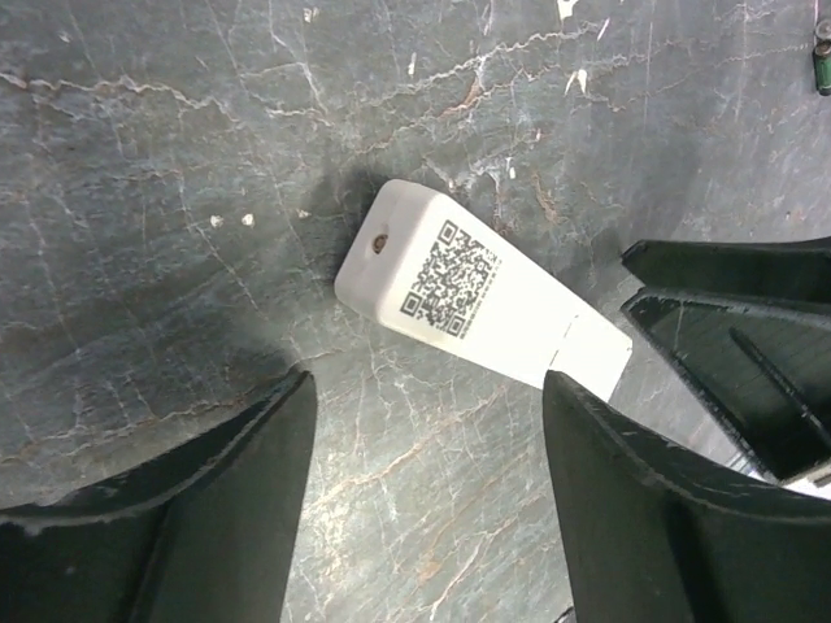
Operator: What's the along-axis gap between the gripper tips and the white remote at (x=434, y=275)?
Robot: 0.016 meters.
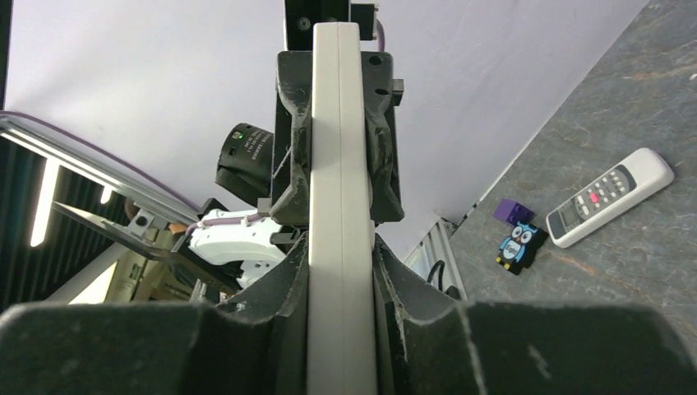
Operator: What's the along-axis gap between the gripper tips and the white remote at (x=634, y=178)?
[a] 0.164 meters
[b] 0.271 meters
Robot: [a] 0.164 meters
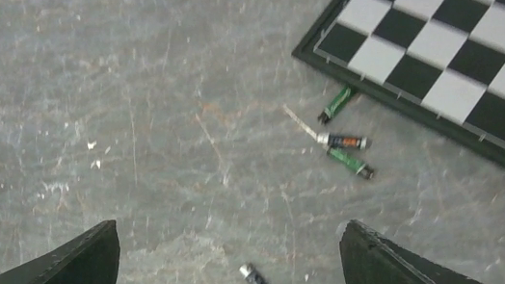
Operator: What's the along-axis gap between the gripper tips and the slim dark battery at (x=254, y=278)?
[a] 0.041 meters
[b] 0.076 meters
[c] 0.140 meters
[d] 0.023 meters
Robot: [b] 0.076 meters
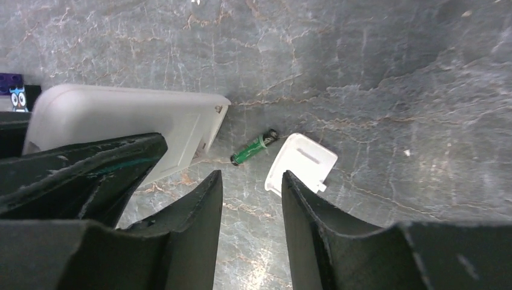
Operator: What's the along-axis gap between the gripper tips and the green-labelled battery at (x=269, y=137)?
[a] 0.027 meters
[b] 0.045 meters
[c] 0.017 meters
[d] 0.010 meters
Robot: [b] 0.045 meters
